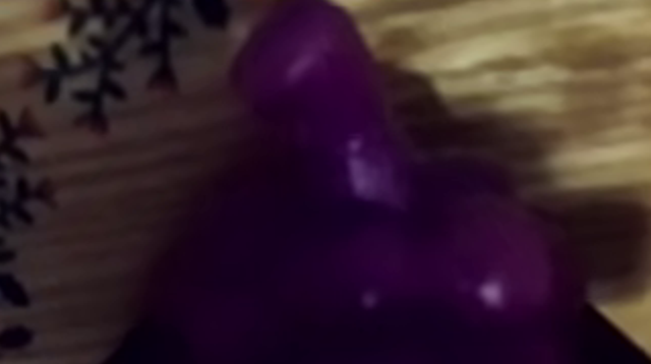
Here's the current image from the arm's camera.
**How much farther than the point at (330, 72) is the point at (247, 25) from the camera? No need to be exact.**
approximately 3 centimetres

**Estimate the distance from the camera to the point at (82, 263). No need to be exact.**
approximately 14 centimetres

**Nearer to camera: the point at (438, 53), or the point at (296, 21)?**
the point at (296, 21)

**The point at (82, 263) and the point at (330, 72): distance? No need to be exact.**
approximately 7 centimetres

**Compute the norm of the vector from the point at (578, 129) to the point at (438, 53). No need to be exact.**
approximately 3 centimetres

